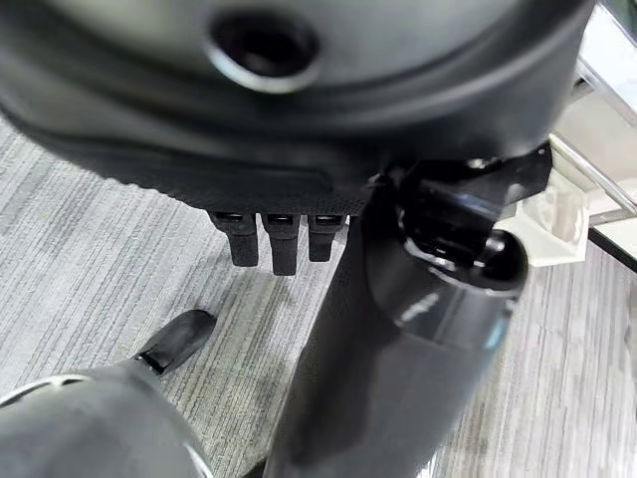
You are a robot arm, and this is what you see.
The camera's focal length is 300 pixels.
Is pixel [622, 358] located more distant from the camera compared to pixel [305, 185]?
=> Yes.
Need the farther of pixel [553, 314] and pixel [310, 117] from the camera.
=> Pixel [553, 314].
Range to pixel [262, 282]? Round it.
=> Approximately 63 centimetres.
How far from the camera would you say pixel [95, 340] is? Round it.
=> That's 54 centimetres.
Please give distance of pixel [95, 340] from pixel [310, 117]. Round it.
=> About 67 centimetres, straight-line.
